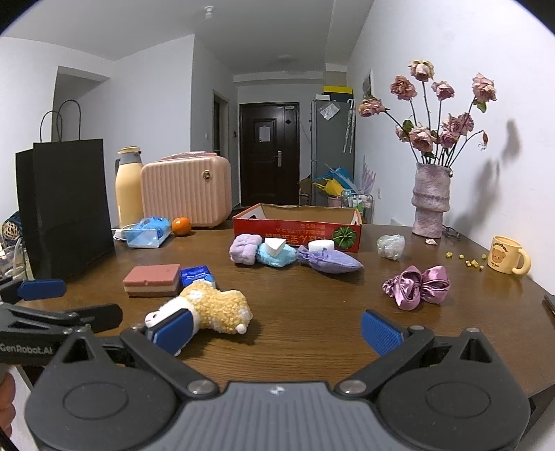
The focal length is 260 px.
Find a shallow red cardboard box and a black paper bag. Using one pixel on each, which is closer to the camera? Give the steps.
Shallow red cardboard box: at (301, 224), depth ≈ 62.5 cm
Black paper bag: at (62, 199), depth ≈ 43.7 cm
Compare the depths: 43.7 < 62.5
Closer: black paper bag
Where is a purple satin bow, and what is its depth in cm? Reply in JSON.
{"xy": [413, 285], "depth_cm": 37.4}
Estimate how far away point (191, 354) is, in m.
0.29
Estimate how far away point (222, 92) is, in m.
3.58
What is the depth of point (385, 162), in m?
1.84
